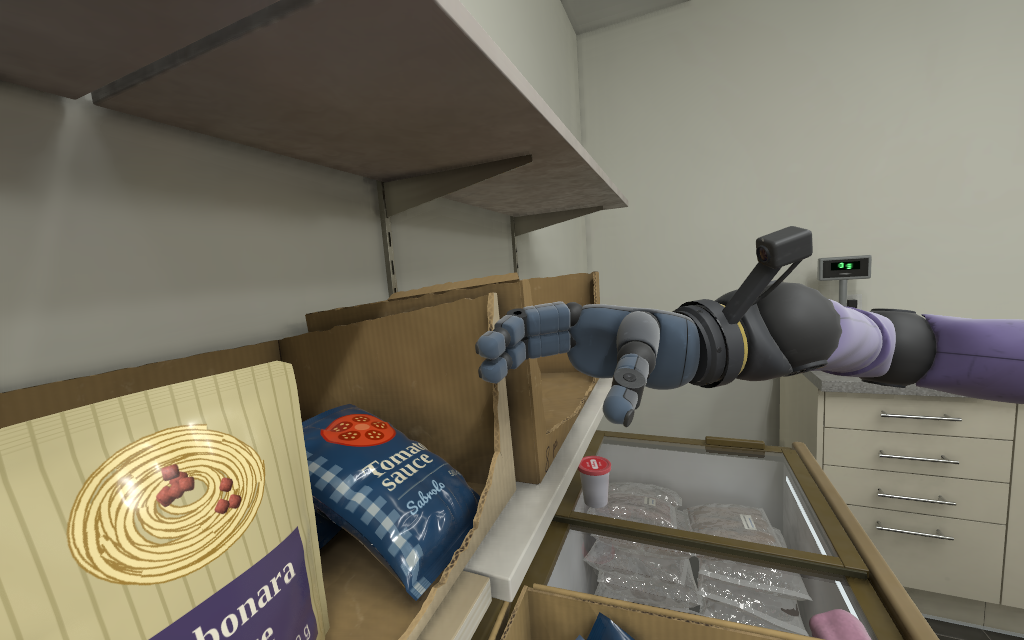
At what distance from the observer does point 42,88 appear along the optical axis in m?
0.32

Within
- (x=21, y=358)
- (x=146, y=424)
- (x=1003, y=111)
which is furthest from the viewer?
(x=1003, y=111)

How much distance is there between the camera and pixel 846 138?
175.0cm

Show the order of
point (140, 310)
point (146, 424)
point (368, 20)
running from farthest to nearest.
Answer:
point (140, 310), point (368, 20), point (146, 424)

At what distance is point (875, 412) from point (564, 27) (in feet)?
6.79

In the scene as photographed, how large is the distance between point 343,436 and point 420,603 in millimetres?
146

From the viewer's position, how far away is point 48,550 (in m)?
0.14

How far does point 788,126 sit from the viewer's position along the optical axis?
182.4 centimetres

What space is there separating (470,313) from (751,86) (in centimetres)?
217.3

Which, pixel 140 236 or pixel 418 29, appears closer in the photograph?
pixel 418 29

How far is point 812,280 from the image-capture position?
1.87 metres

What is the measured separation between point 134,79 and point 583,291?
688 millimetres

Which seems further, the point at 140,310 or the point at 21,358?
the point at 140,310

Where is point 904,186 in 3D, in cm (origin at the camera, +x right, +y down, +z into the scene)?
(168.7, -57.4, 169.8)

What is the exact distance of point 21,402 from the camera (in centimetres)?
30.2

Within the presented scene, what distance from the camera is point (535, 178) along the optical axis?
0.74 metres

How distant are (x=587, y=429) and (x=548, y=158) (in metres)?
0.41

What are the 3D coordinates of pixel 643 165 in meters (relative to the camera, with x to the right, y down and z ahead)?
(0.693, -0.814, 2.082)

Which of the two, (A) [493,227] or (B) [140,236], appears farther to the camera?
(A) [493,227]

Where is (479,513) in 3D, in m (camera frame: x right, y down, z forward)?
(-0.027, 0.163, 0.333)

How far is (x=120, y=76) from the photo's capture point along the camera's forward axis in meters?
0.31

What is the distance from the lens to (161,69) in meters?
0.30

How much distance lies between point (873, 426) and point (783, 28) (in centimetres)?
173.5
